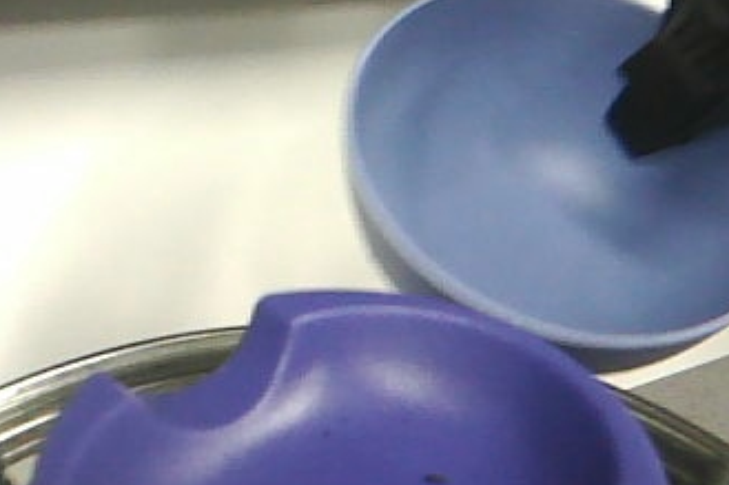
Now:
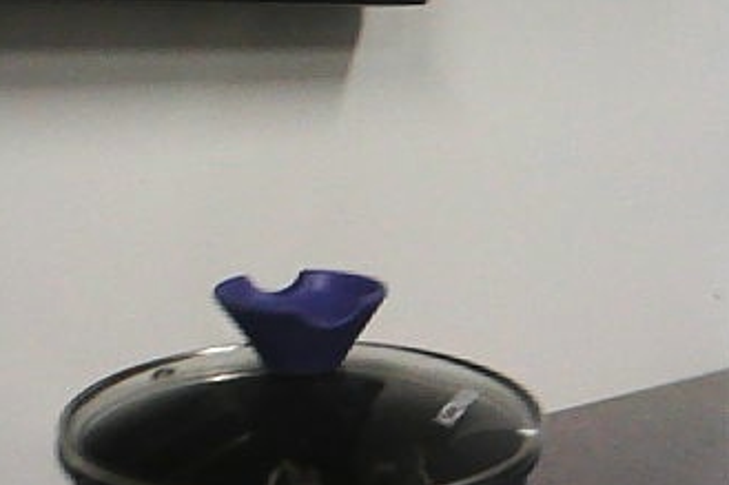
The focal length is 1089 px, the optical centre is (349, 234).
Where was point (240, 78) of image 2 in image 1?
[315, 39]
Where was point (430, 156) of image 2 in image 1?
hidden
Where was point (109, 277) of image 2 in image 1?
[164, 280]
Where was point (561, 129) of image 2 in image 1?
hidden
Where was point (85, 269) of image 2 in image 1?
[136, 272]
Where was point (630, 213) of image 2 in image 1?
out of view
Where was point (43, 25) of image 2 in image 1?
out of view
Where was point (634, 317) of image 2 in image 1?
out of view
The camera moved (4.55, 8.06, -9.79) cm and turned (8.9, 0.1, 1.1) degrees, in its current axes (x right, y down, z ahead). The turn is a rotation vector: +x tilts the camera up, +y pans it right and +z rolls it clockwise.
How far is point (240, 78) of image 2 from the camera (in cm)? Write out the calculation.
In image 1: (315, 39)
Lens distortion: small
Without the rotation = (315, 39) rotated by (-8.9, -0.1, -1.1) degrees = (312, 211)
Disparity in y = 211 - 78 = 133 px
Pixels from centre = 211 - 234 = -23 px
Depth = (focal length * move down - pixels from centre * move ahead) / disparity = (1089 * 8.06 - (-23) * (-9.79)) / 133 = (8777.34 - 225.17) / 133 = 8552.17 / 133 = 64.3 cm
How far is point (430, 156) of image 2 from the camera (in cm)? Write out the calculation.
In image 1: hidden, so can't triangulate
Depth ~ 72.7 cm
